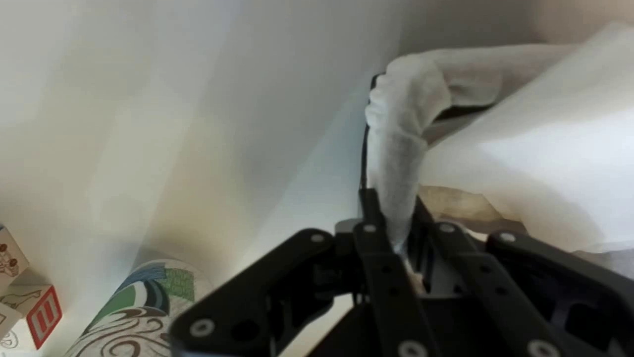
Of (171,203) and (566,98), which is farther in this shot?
(171,203)

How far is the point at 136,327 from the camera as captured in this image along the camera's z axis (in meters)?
0.19

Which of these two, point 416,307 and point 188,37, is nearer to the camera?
point 416,307

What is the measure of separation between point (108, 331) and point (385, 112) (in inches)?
6.77

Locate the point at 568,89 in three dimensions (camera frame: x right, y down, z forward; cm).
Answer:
(8.7, -3.2, 12.8)

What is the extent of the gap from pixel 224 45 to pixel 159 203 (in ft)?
0.35

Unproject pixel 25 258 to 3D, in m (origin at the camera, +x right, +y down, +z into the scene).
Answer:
(-0.192, 0.051, 0.238)

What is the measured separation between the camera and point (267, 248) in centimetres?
25.3

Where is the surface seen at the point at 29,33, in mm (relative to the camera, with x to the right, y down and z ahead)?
(-145, -73, 182)

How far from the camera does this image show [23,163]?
0.21 meters

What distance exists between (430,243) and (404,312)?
1.83 inches

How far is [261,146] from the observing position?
219 millimetres

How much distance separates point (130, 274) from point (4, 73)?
0.14 meters

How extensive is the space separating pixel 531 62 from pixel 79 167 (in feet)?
0.78

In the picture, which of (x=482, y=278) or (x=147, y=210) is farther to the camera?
(x=147, y=210)

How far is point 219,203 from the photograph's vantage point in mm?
234

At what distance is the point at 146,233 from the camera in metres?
0.24

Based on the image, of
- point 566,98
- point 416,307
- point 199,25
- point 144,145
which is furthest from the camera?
point 144,145

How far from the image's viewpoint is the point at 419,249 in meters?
0.14

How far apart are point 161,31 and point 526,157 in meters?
0.20

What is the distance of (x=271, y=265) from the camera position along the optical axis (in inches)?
4.21

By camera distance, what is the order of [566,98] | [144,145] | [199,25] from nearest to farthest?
[566,98] → [199,25] → [144,145]

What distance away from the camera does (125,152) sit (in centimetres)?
21.4
